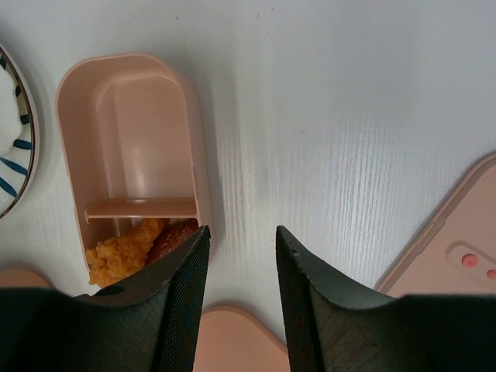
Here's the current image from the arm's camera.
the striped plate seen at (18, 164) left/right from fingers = 20.5 centimetres left.
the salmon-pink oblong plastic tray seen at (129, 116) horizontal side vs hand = Left.
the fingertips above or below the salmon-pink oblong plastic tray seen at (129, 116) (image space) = Below.
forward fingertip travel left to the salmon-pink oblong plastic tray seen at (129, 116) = 13.1 centimetres.
